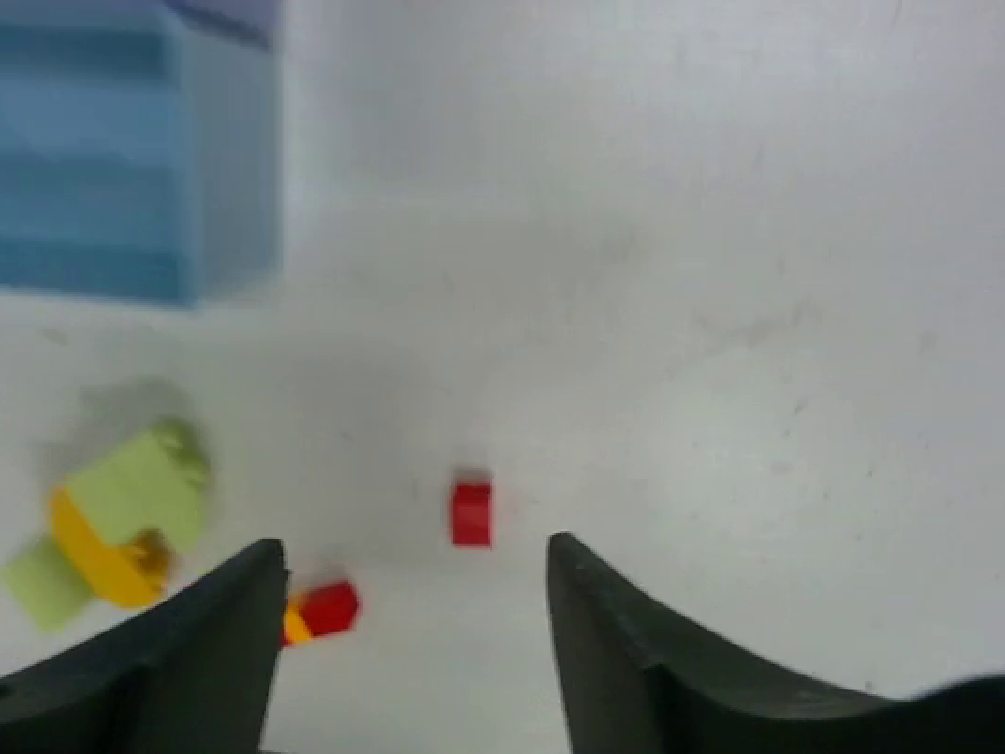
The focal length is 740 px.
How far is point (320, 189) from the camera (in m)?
0.26
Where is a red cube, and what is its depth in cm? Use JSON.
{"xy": [472, 494], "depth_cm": 28.7}
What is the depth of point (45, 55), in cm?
24.4
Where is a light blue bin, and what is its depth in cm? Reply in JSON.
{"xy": [83, 145], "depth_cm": 25.5}
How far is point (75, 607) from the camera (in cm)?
28.7
